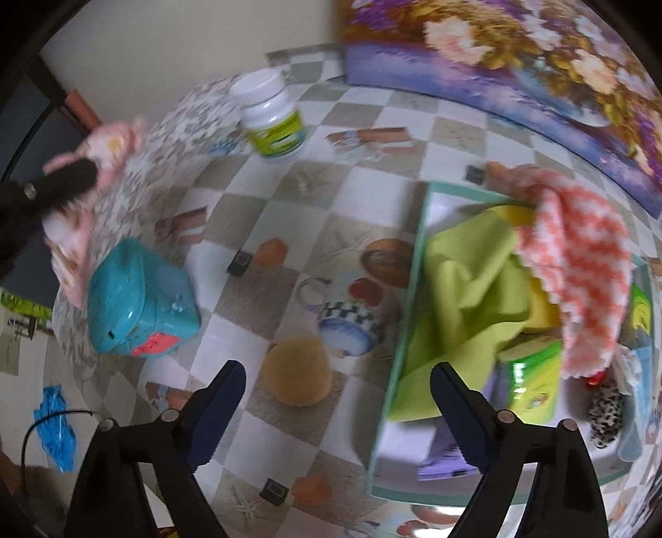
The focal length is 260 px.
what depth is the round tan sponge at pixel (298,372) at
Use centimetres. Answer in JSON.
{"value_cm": 18.2}

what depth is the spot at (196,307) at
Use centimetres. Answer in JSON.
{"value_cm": 21.6}

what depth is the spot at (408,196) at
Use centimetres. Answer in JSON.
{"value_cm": 21.1}

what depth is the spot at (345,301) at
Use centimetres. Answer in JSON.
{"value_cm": 19.3}

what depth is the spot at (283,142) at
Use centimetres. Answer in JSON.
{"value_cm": 21.9}

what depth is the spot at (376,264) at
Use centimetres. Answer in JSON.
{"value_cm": 19.8}

